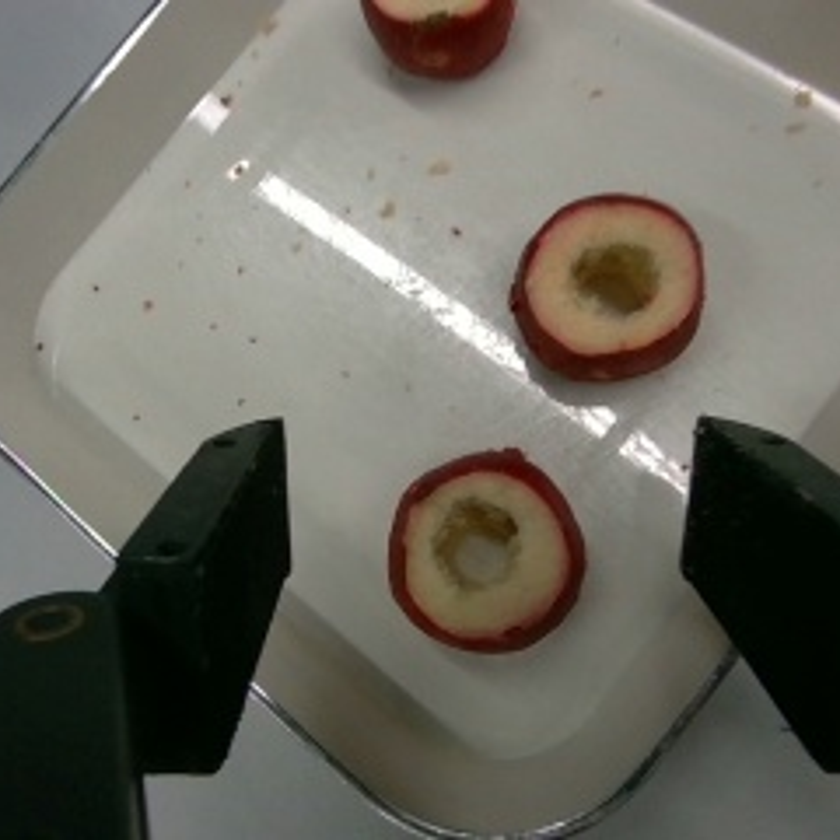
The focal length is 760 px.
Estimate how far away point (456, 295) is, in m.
0.141
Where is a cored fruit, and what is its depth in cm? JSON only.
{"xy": [442, 36], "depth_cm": 13.5}
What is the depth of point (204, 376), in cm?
14.7
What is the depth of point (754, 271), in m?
0.132
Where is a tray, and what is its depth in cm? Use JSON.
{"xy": [236, 257], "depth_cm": 15.0}
